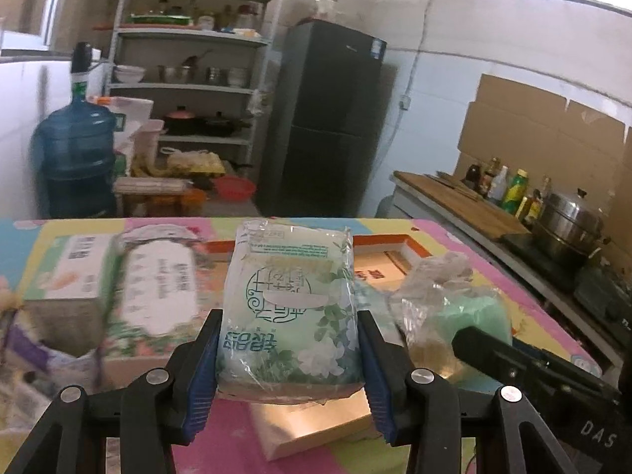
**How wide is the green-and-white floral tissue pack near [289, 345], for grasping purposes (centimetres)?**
~4.7 cm

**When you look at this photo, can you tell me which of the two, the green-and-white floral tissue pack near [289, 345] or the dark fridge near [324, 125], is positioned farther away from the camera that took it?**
The dark fridge

